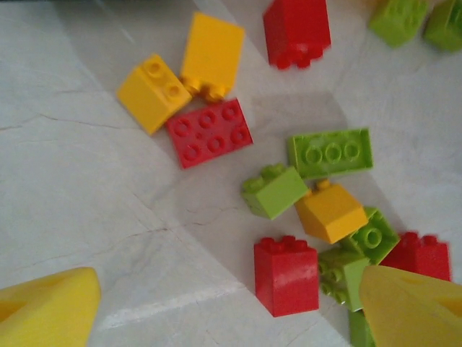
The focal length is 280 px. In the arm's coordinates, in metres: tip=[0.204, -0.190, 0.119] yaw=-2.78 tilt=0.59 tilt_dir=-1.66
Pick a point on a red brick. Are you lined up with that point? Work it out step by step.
Red brick: at (286, 275)
Spot straight below the gripper: (185, 237)
Gap right in the picture ≈ 0.058 m
Gap up in the picture ≈ -0.021 m
Picture right, in the arm's axes = (cos(yaw), sin(yaw)) = (cos(-2.78), sin(-2.78)) = (-0.935, -0.354)
Picture up, in the arm's axes = (-sin(yaw), cos(yaw)) = (0.354, -0.935)
Move = gap right × picture right + gap up × picture up = 0.058 × (-0.935, -0.354) + (-0.021) × (0.354, -0.935) = (-0.062, -0.001) m
New position = tip + move = (0.204, -0.190) + (-0.062, -0.001) = (0.142, -0.191) m
Length of the move = √((-0.062)² + (-0.001)²) = 0.062 m
Lined up (within 0.02 m)? 0.062 ≥ 0.02, so no
